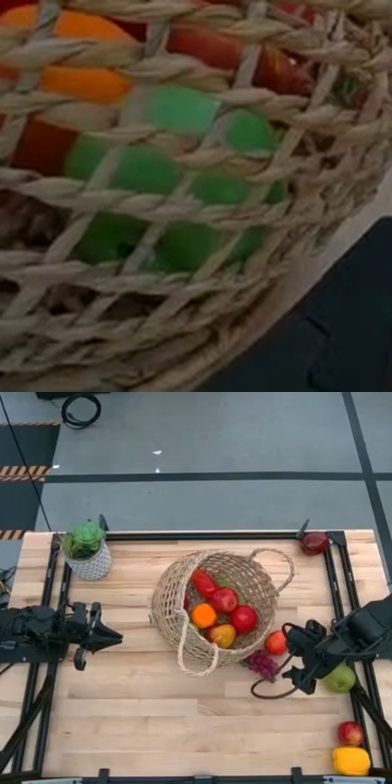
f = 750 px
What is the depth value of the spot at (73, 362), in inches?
10.2 inches.
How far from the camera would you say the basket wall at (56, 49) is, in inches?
7.7 inches.
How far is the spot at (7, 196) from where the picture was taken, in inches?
8.7 inches.
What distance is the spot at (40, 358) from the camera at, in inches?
9.9 inches.
